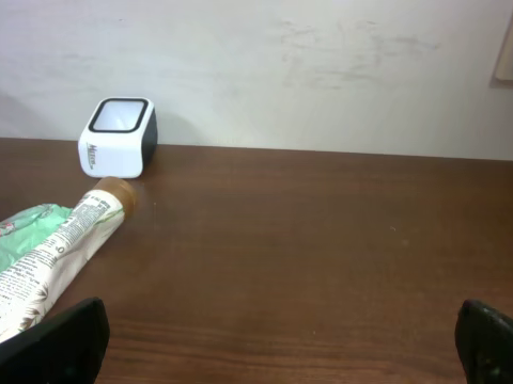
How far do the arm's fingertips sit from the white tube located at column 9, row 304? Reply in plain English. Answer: Distance from the fingertips to the white tube: 274 millimeters.
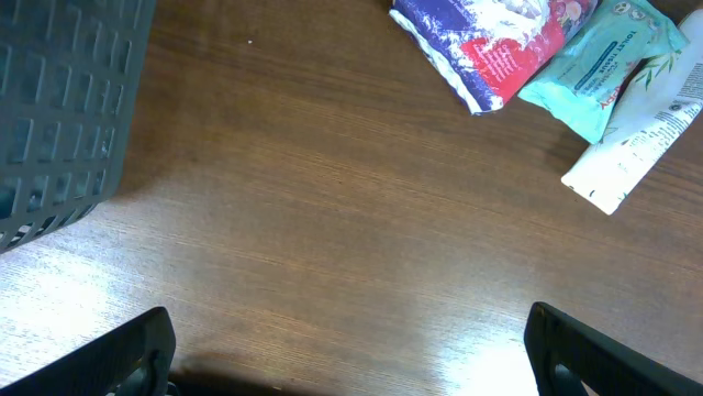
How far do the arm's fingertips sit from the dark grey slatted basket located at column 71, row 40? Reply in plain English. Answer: Distance from the fingertips to the dark grey slatted basket: 261 millimeters.
